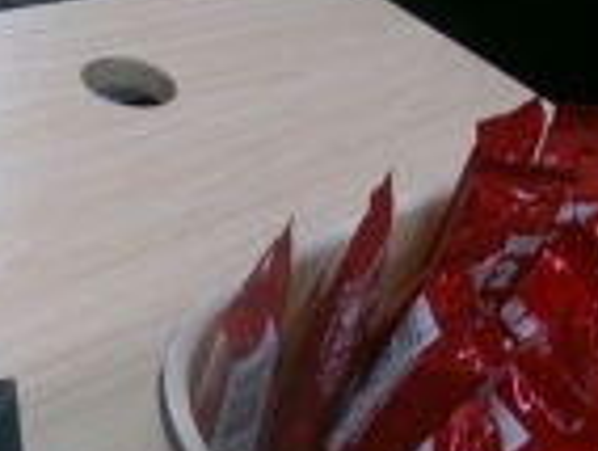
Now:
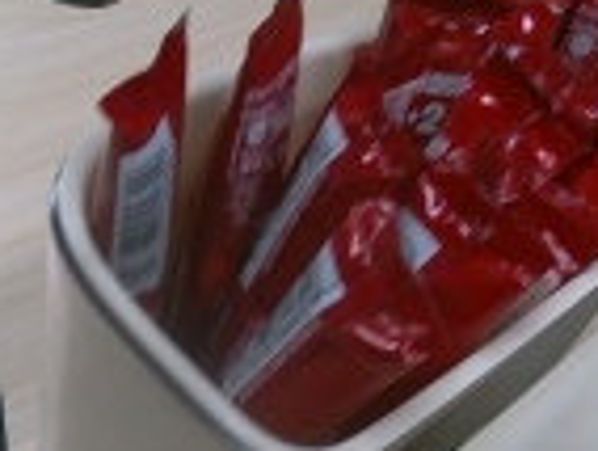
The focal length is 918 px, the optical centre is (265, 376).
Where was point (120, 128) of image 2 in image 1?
[234, 340]
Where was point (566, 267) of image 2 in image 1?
out of view
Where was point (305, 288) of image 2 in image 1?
out of view
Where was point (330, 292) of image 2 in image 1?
out of view
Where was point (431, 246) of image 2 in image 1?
[521, 436]
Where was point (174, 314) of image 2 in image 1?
out of view
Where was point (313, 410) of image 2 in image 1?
out of view
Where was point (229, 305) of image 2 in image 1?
out of view
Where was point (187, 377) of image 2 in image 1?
out of view
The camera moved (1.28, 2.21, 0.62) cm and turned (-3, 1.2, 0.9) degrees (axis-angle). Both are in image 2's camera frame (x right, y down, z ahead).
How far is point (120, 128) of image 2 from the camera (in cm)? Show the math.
In image 1: (234, 340)
Lens distortion: small
With the camera's turn undone = (234, 340) rotated by (3, -1.2, -0.9) degrees = (214, 292)
Parallax in y = 292 − 128 = 164 px
Pixels from centre = 292 − 376 = -84 px
Depth = (focal length × move down − pixels from centre × move ahead) ÷ parallax = (918 × 2.21 − (-84) × 0.62) ÷ 164 = (2028.78 − (-52.08)) ÷ 164 = 2080.86 ÷ 164 = 12.7 cm
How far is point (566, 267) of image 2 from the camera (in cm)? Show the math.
In image 1: out of view, so can't triangulate
Depth ≈ 16.6 cm
